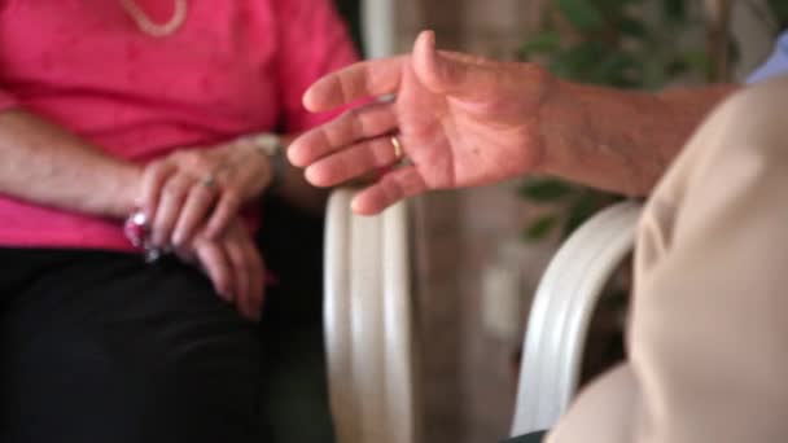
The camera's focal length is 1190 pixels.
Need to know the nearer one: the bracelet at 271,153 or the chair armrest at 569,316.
The chair armrest is in front.
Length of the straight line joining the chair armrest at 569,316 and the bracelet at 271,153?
That's roughly 14.4 inches.
